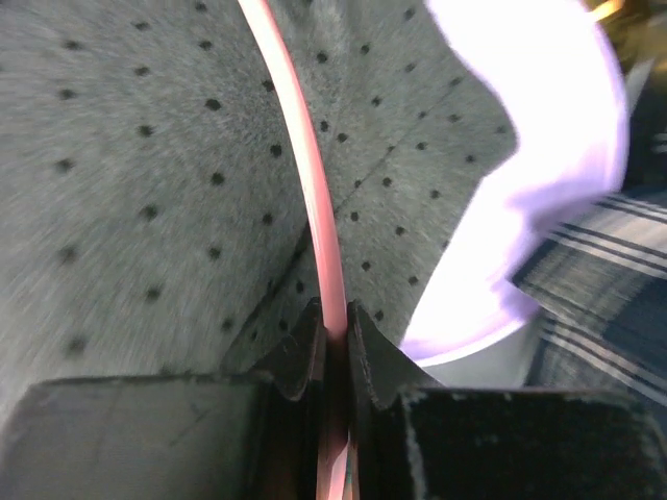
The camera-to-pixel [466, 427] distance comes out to 1.3 inches.
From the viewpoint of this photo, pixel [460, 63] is 7.0 inches away.
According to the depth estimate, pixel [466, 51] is 6.9 inches from the camera.
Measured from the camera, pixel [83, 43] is 6.2 inches away.
